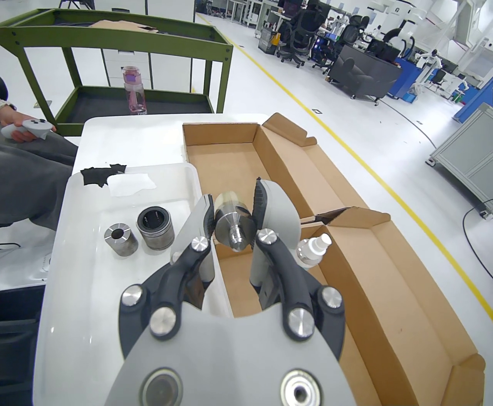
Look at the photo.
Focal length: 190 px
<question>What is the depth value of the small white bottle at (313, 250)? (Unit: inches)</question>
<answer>10.0 inches</answer>
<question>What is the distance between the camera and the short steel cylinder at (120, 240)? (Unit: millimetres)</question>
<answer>282 millimetres</answer>
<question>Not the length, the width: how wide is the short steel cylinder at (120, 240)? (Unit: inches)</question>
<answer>1.5 inches</answer>
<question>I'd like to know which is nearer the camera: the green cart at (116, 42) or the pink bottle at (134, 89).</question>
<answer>the green cart</answer>
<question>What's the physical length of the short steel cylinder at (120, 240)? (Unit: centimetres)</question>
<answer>6.1 centimetres</answer>
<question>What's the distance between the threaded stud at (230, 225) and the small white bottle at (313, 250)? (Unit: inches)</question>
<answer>7.5 inches</answer>
